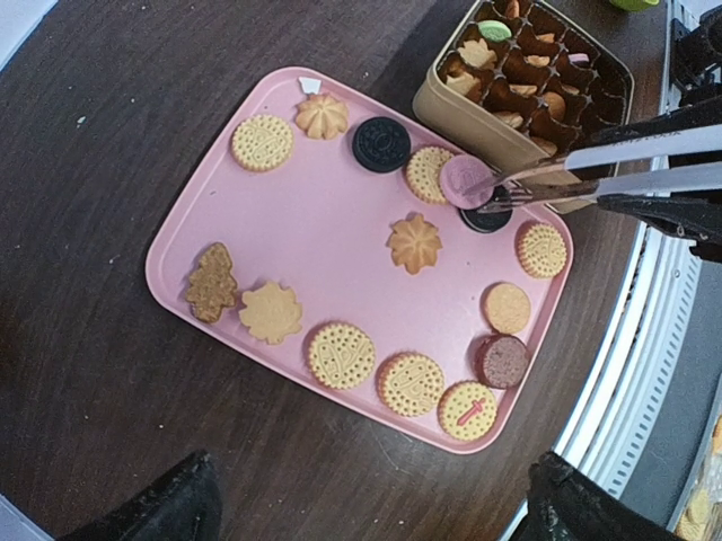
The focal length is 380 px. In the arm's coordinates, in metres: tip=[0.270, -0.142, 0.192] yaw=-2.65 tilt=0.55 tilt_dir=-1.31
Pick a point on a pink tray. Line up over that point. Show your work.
Pink tray: at (305, 225)
Spot straight below the gripper: (340, 384)
Error right in the picture ≈ -0.027 m
Error up in the picture ≈ 0.115 m
Picture right, in the arm's axes = (cos(yaw), sin(yaw)) = (cos(-2.65), sin(-2.65)) = (-0.882, -0.472)
Picture up, in the arm's axes = (-sin(yaw), cos(yaw)) = (0.472, -0.882)
Move = error right × picture right + error up × picture up = -0.027 × (-0.882, -0.472) + 0.115 × (0.472, -0.882) = (0.078, -0.089) m
New position = tip + move = (0.270, -0.142) + (0.078, -0.089) = (0.348, -0.231) m
Length of the move = √(0.078² + (-0.089)²) = 0.118 m
Already lined up (within 0.02 m)? 0.118 ≥ 0.02, so no
